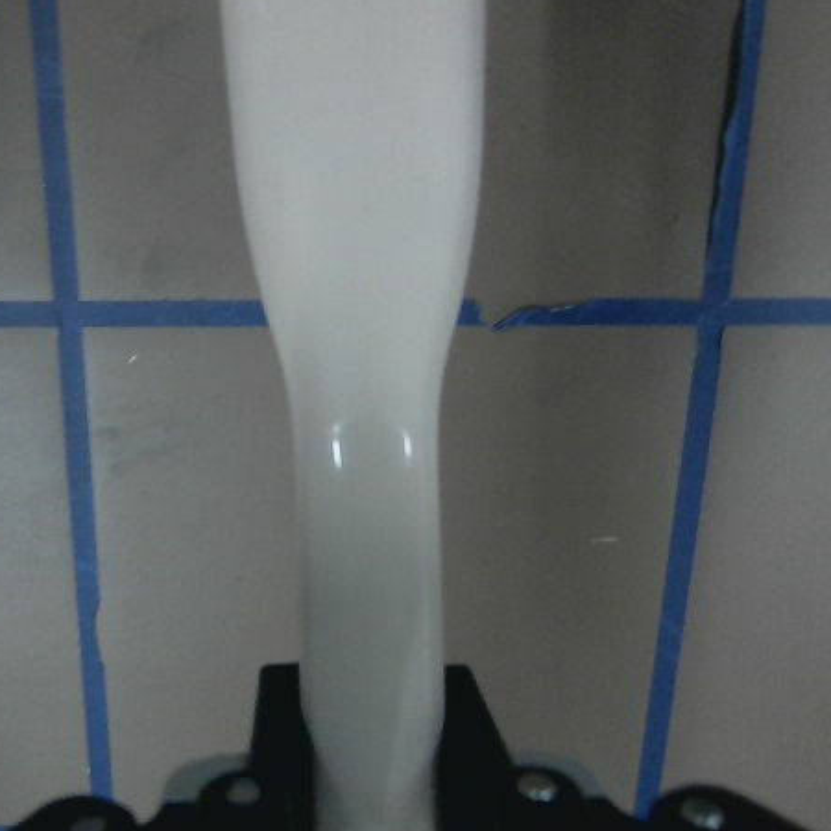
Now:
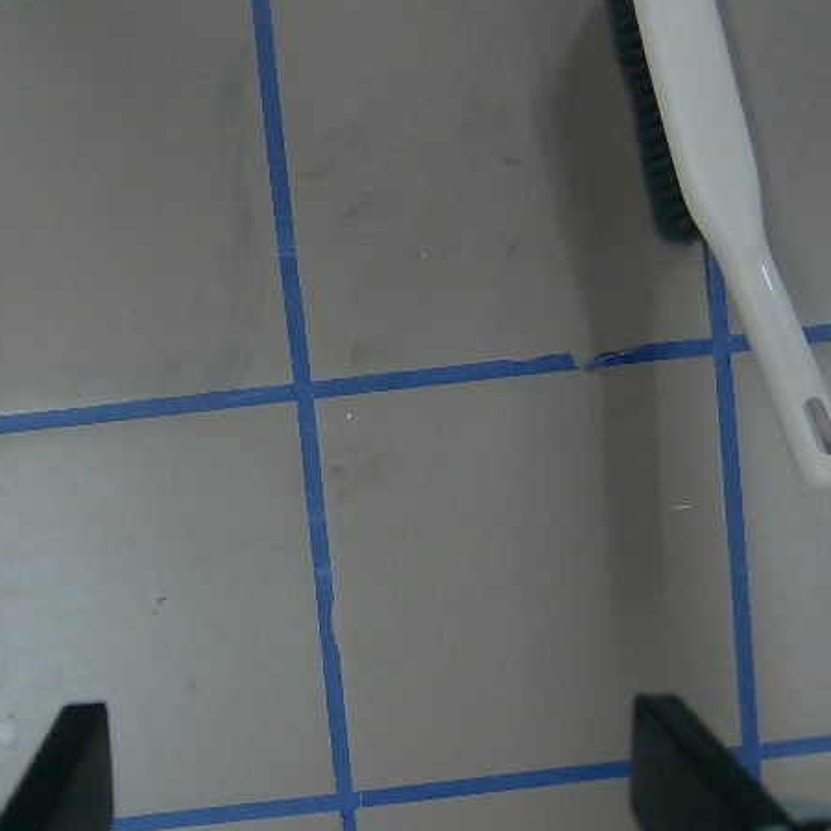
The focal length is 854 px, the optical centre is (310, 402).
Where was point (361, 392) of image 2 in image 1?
[152, 324]
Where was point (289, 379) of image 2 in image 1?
[46, 294]
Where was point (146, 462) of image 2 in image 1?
out of view
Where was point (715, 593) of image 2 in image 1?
[633, 657]
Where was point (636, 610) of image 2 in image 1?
[517, 665]
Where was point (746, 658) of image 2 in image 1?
[660, 741]
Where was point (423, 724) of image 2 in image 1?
hidden
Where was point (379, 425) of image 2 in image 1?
[177, 376]
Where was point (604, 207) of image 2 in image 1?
[565, 70]
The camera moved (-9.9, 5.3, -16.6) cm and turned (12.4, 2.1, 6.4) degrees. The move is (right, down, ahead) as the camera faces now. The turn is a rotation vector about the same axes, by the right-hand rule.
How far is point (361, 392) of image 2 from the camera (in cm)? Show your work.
Match in image 1: (152, 324)
Lens distortion: small
Corrected for the turn = (152, 324) rotated by (-12.4, -2.1, -6.4) degrees = (121, 530)
Disparity in x = 121 - 361 = -240 px
Pixels from centre = 121 - 310 = -189 px
Depth = (focal length · move right - pixels from centre · move ahead) / disparity = (854 · (-9.9) - (-189) · (-16.6)) / (-240) = (-8454.6 - 3137.4) / (-240) = -11592 / (-240) = 48.3 cm
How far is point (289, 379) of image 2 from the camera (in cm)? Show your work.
Match in image 1: (46, 294)
Lens distortion: small
Corrected for the turn = (46, 294) rotated by (-12.4, -2.1, -6.4) degrees = (11, 511)
Disparity in x = 11 - 289 = -278 px
Pixels from centre = 11 - 310 = -299 px
Depth = (focal length · move right - pixels from centre · move ahead) / disparity = (854 · (-9.9) - (-299) · (-16.6)) / (-278) = (-8454.6 - 4963.4) / (-278) = -13418 / (-278) = 48.3 cm
